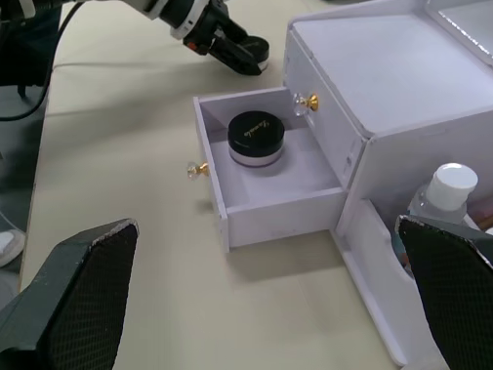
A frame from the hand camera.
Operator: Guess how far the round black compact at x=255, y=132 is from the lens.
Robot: roughly 34.9 centimeters
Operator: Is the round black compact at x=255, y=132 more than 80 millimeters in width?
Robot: no
